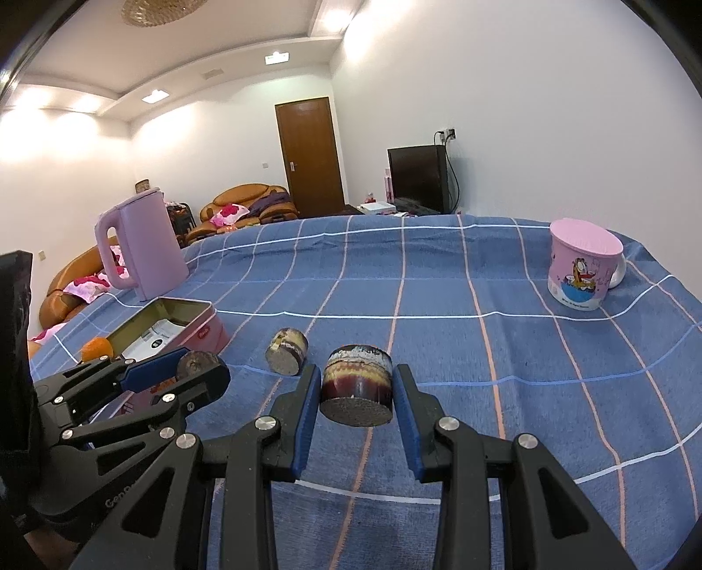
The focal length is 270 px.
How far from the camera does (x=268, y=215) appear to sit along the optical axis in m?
3.144

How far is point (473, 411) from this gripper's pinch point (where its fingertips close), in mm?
97

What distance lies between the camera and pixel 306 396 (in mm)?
95

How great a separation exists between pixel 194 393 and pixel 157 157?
4.916 m

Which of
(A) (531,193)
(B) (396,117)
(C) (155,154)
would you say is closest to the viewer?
(A) (531,193)

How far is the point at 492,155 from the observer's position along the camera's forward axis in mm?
1092

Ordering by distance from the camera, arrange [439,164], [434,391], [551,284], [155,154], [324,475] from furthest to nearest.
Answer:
[155,154] > [439,164] > [551,284] > [434,391] > [324,475]

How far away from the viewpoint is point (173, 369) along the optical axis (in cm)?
15.0

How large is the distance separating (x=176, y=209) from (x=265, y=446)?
438.7cm

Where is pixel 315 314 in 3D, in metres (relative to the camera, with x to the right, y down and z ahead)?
(-0.044, 0.014, 0.306)

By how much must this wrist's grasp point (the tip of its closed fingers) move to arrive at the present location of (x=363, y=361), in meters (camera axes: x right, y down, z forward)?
(0.003, -0.010, -0.011)

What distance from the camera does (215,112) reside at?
304.3 cm

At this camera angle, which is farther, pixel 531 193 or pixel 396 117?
pixel 396 117

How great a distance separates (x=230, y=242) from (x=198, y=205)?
4130 millimetres

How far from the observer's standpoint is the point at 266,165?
3.711 m

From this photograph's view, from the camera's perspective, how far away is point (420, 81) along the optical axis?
1369 millimetres

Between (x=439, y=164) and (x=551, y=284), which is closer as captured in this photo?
(x=551, y=284)

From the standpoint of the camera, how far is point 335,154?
3967mm

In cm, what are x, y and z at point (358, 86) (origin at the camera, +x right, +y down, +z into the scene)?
(4.4, -252.5, 240.5)

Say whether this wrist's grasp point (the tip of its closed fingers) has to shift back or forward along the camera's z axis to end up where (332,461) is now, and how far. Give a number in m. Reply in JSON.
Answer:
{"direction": "forward", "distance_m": 0.022}

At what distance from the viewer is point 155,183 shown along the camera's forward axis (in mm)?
3214

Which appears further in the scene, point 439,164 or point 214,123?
point 214,123

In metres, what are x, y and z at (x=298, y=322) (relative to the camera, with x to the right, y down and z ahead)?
(-0.063, 0.022, 0.298)

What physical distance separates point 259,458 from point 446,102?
72.00 inches

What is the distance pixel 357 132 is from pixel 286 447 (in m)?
3.623

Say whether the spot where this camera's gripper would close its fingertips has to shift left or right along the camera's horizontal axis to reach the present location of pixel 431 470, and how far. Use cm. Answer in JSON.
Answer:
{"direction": "right", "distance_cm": 2.1}

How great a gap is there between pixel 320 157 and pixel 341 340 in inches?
173.66
